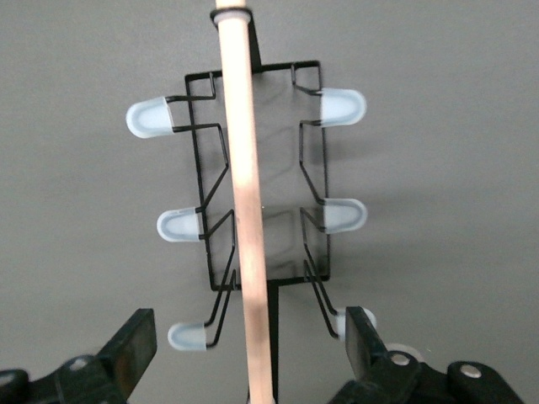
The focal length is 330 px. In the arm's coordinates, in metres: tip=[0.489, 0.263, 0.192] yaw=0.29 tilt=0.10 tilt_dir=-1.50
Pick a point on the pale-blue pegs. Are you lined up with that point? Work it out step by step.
Pale-blue pegs: at (341, 215)
Going straight down, the gripper lands at: (253, 316)
Gap right in the picture ≈ 0.051 m
Gap up in the picture ≈ 0.048 m
Picture right, in the arm's axes = (cos(yaw), sin(yaw)) = (cos(0.29), sin(0.29)) = (0.958, 0.286)
Picture up, in the arm's axes = (-sin(yaw), cos(yaw)) = (-0.286, 0.958)
Move = gap right · picture right + gap up · picture up = 0.051 · (0.958, 0.286) + 0.048 · (-0.286, 0.958) = (0.035, 0.061) m
Target = tip + move = (0.489, 0.263) + (0.035, 0.061) = (0.524, 0.324) m
Distance to move = √(0.035² + 0.061²) = 0.070 m
Lined up (within 0.02 m)? 0.070 ≥ 0.02, so no
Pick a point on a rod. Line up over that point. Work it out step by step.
Rod: at (244, 194)
Going straight down, the gripper lands at: (253, 316)
Gap right in the picture ≈ -0.003 m
Gap up in the picture ≈ 0.068 m
Picture right, in the arm's axes = (cos(yaw), sin(yaw)) = (cos(0.29), sin(0.29)) = (0.958, 0.286)
Picture up, in the arm's axes = (-sin(yaw), cos(yaw)) = (-0.286, 0.958)
Move = gap right · picture right + gap up · picture up = -0.003 · (0.958, 0.286) + 0.068 · (-0.286, 0.958) = (-0.022, 0.064) m
Target = tip + move = (0.489, 0.263) + (-0.022, 0.064) = (0.467, 0.327) m
Distance to move = √((-0.022)² + 0.064²) = 0.068 m
Already lined up (within 0.02 m)? 0.068 ≥ 0.02, so no
